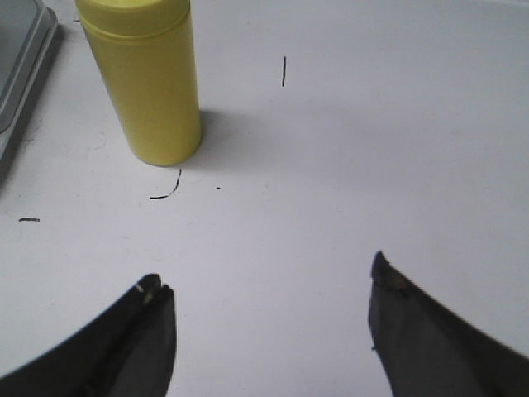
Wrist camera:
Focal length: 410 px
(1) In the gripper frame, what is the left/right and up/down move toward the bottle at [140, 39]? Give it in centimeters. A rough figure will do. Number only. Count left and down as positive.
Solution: 7, -7
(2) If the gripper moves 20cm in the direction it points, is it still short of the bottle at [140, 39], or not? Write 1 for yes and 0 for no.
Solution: 0
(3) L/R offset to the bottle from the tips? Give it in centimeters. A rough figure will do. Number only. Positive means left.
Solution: 7
